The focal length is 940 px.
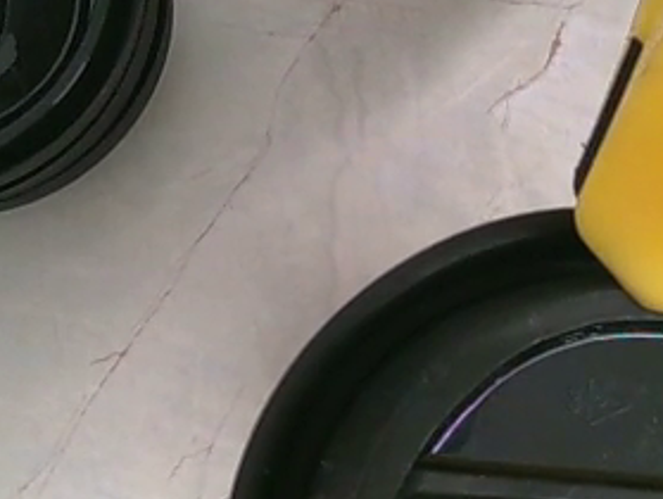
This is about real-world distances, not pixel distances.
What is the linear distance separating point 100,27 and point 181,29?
5.1cm

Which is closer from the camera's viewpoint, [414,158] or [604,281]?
[604,281]

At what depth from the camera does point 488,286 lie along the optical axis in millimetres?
104

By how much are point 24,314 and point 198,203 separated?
0.05 m

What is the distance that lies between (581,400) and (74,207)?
0.490ft

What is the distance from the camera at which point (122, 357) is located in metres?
0.21

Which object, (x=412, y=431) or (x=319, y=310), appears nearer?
(x=412, y=431)

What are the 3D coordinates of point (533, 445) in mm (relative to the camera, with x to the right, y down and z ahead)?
(21, 21, 98)

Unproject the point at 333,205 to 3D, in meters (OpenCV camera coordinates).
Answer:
(0.001, -0.010, 0.219)

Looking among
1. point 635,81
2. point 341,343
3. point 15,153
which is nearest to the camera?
point 635,81

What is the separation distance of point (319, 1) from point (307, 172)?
4.2cm

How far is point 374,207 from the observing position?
220 mm

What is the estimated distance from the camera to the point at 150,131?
8.66 inches

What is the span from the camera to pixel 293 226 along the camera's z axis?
0.22 meters

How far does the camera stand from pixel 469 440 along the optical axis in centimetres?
9.8

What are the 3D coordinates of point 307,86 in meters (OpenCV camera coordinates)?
(-0.006, -0.039, 0.222)

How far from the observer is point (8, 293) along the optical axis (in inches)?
8.45

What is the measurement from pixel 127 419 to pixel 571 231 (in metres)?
0.14

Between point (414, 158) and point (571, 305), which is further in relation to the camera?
point (414, 158)

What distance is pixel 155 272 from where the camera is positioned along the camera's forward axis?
216 mm

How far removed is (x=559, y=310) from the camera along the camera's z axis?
0.318 ft

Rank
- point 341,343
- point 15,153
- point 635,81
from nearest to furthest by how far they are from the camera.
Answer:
point 635,81, point 341,343, point 15,153

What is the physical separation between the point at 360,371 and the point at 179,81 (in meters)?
0.14
